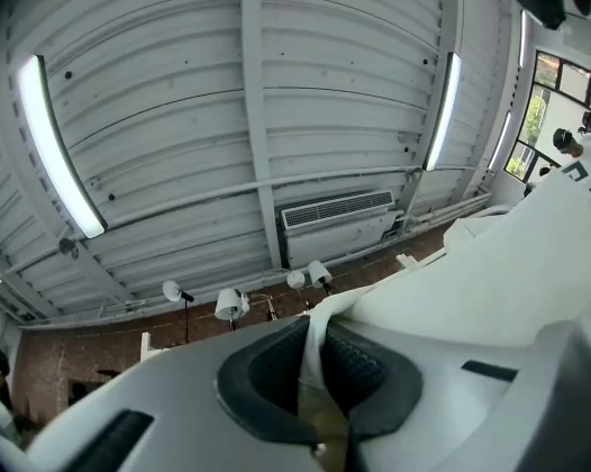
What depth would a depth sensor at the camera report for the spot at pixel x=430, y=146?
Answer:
4 feet
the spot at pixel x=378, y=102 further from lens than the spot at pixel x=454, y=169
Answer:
No
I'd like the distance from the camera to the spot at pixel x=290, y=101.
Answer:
3 feet
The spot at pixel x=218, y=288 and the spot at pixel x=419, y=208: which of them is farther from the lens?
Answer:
The spot at pixel x=419, y=208
